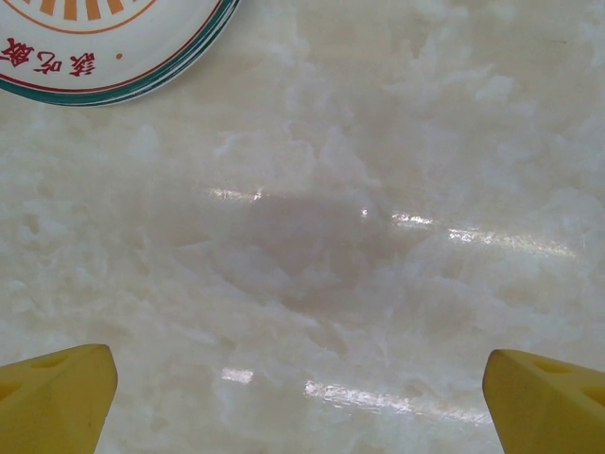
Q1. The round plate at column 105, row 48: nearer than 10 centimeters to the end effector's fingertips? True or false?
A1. False

